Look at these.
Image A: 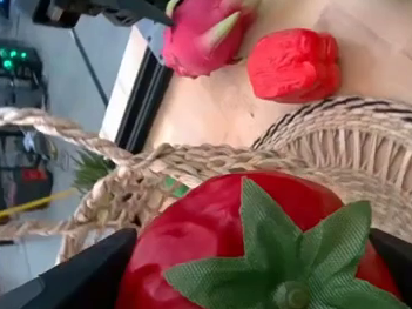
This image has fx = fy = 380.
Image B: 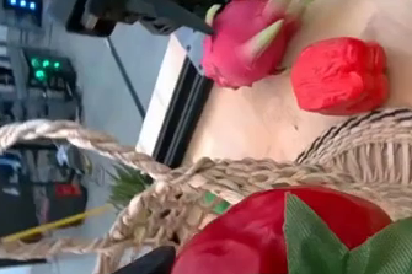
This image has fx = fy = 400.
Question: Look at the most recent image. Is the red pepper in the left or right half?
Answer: right

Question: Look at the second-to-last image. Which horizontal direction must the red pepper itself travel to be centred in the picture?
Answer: left

